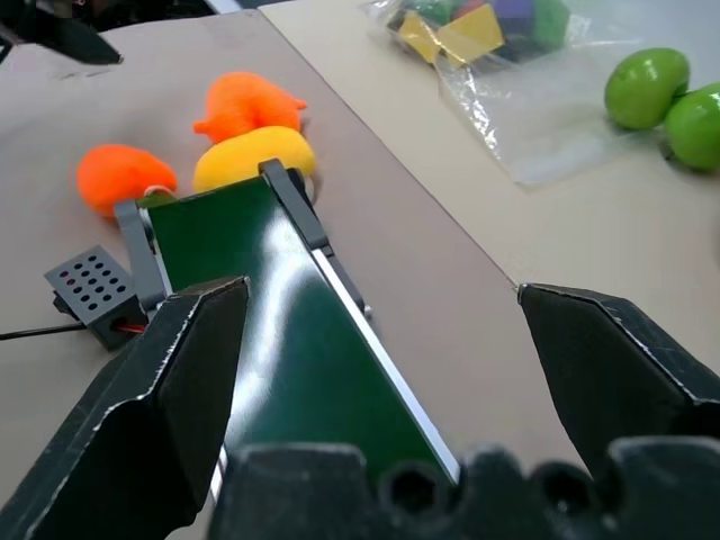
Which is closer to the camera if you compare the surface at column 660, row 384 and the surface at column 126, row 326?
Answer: the surface at column 660, row 384
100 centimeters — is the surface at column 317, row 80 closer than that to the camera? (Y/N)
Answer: Y
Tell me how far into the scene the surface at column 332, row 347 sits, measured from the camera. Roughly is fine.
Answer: 21 centimeters
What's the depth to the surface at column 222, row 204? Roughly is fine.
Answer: 28 centimeters
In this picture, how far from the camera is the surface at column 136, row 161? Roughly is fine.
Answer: 33 centimeters
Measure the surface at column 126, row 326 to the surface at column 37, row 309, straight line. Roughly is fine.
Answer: 7 centimeters
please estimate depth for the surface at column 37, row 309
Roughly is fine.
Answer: 29 centimeters
